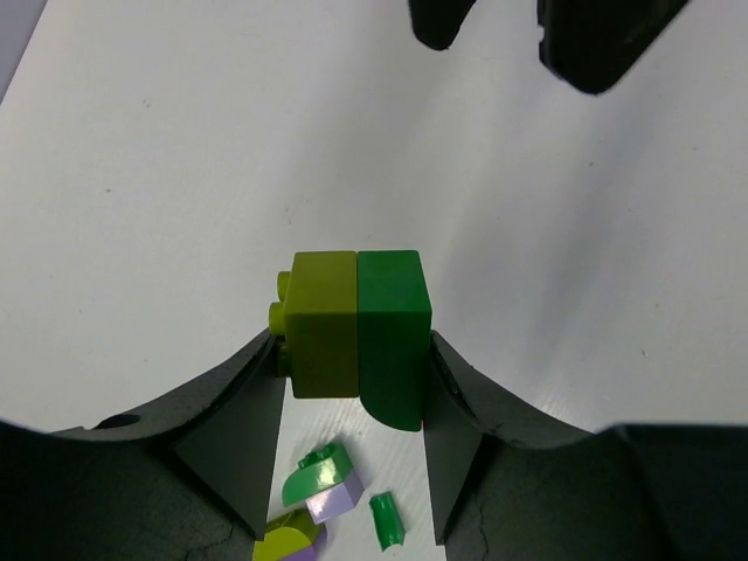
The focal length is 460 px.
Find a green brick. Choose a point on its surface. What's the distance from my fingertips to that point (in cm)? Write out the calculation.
Where the fingertips would meet: at (354, 337), depth ≈ 14.9 cm
Green brick: at (393, 295), depth ≈ 12.3 cm
Ahead = object depth - fingertip depth = 12.3 - 14.9 = -2.6 cm
Right of the fingertips ≈ 1.1 cm
Down from the fingertips ≈ -1.5 cm
Distance = √(ahead² + right² + down²) = √((-2.6)² + 1.1² + (-1.5)²) = 3.2 cm
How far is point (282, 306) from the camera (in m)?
0.13
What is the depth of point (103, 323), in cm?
38.8
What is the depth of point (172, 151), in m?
0.39
